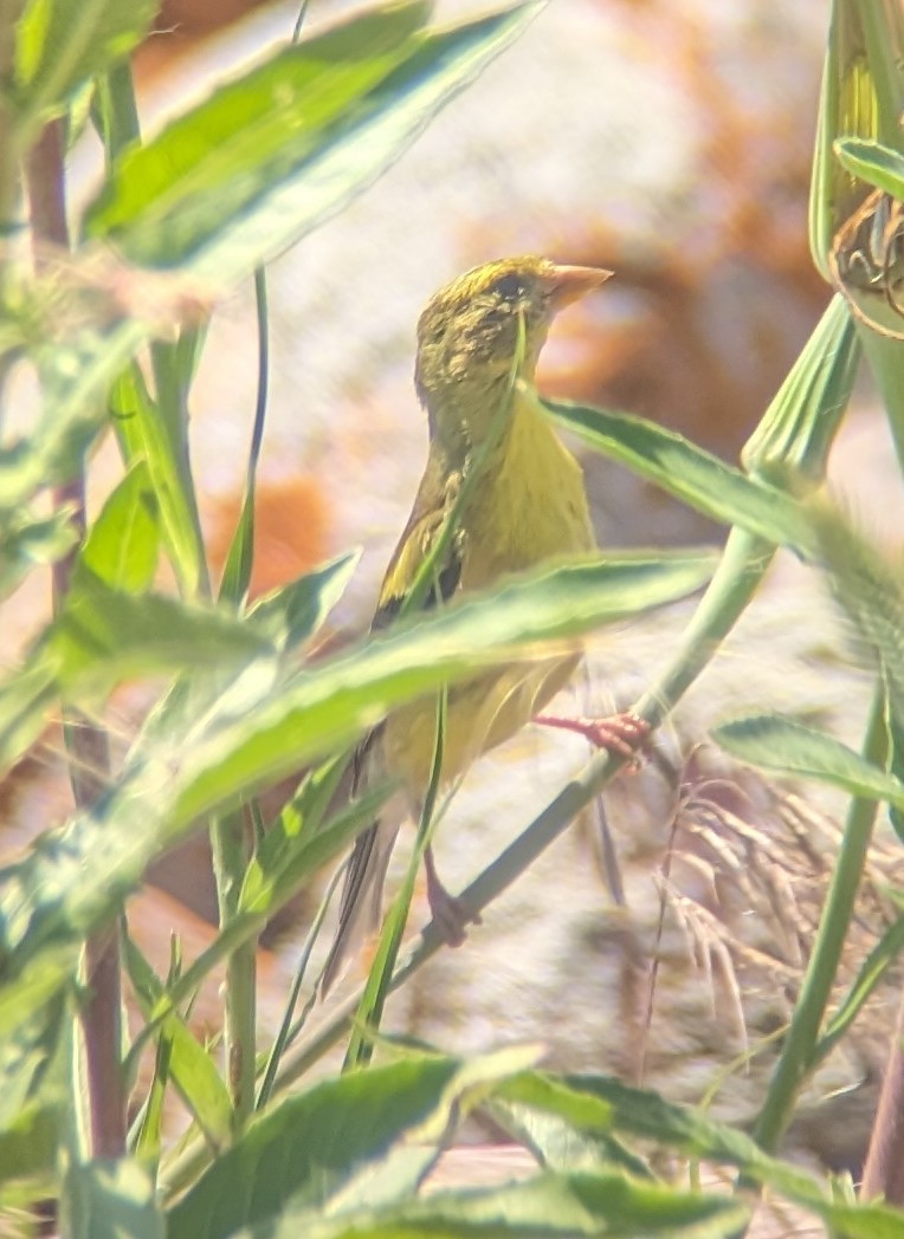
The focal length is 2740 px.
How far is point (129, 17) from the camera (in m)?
0.198
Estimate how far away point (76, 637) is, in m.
0.197
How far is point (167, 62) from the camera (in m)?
0.457
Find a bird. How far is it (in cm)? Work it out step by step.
Position in the image: (479, 552)
Opposite edges: (325, 988), (528, 255)
Span in the image = sqrt((528 - 325)^2 + (988 - 255)^2) = 761 px
Actual span ≈ 11.5 cm
Depth = focal length * actual span / span in the image = 2740 * 11.5 / 761 = 41.4 cm
